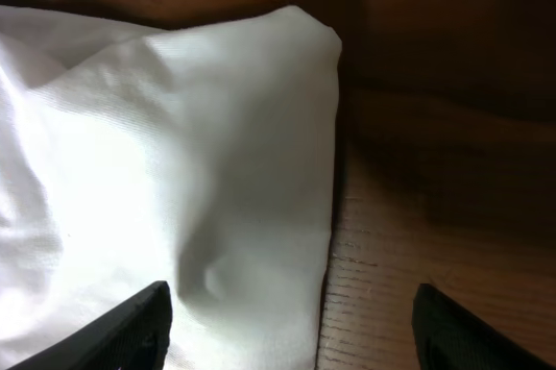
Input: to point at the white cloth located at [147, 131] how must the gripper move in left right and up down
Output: Left: 49 mm, up: 40 mm.
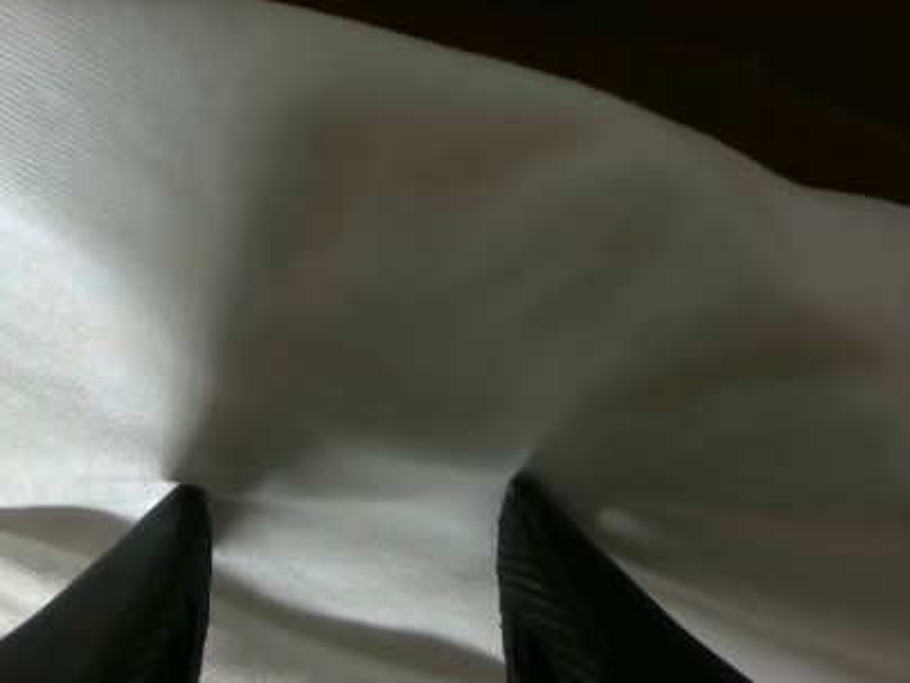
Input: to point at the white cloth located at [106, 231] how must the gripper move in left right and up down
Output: Left: 28 mm, up: 41 mm.
